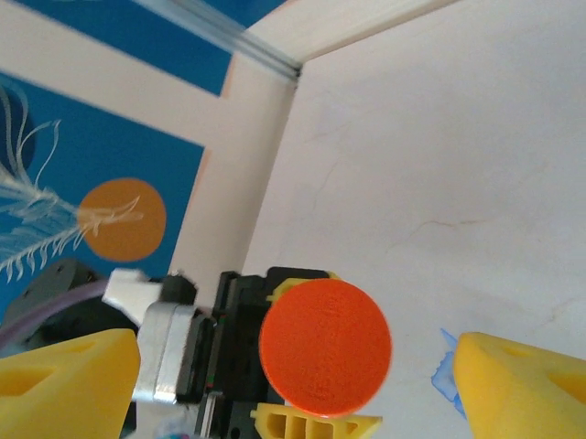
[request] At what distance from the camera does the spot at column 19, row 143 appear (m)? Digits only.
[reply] 0.586
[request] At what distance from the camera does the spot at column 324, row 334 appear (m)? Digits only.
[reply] 0.135
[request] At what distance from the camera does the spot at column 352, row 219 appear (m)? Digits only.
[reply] 0.520
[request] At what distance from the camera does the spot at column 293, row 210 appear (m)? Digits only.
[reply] 0.652
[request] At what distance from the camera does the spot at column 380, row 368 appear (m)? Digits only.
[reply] 0.129
